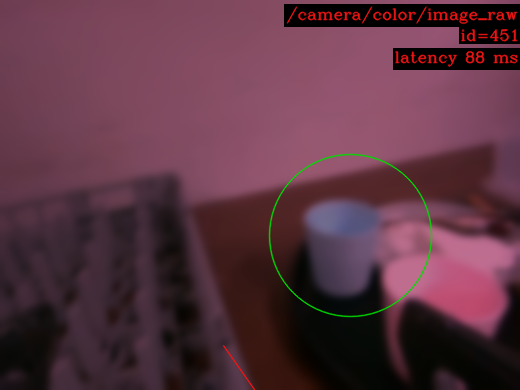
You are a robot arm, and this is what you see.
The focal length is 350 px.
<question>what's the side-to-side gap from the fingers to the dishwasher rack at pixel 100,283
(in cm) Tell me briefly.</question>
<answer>Probably 14.3cm left.</answer>
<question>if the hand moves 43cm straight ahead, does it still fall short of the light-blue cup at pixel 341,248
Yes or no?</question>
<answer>no</answer>
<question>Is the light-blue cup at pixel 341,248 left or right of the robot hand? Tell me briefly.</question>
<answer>Looks like right.</answer>
